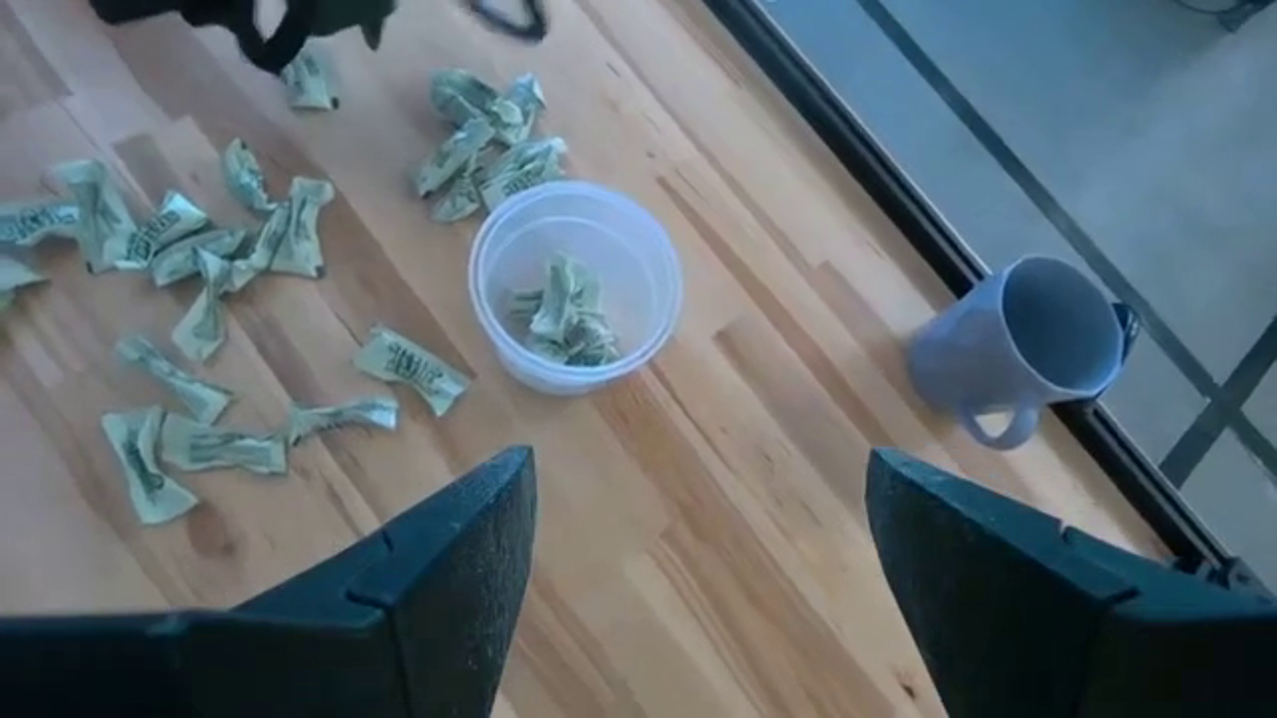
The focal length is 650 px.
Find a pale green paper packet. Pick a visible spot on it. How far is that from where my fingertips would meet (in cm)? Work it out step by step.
Where the fingertips would meet: at (713, 471), depth ≈ 10.9 cm
Pale green paper packet: at (162, 499), depth ≈ 31.9 cm
Ahead = object depth − fingertip depth = 31.9 − 10.9 = 21.0 cm
Right of the fingertips ≈ -25.3 cm
Down from the fingertips ≈ 5.1 cm
Total distance = √(ahead² + right² + down²) = √(21.0² + (-25.3)² + 5.1²) = 33.3 cm
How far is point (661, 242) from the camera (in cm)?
34.0
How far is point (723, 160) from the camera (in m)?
0.472
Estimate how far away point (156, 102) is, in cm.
38.0
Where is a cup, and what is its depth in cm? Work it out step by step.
Pixel: (994, 332)
Edge pixels: (970, 293), (1057, 402)
Apparent span = √((1057 − 970)² + (402 − 293)²) = 139 px
True span ≈ 7.9 cm
Depth = focal length × true span ÷ apparent span = 650 × 7.9 ÷ 139 = 36.9 cm
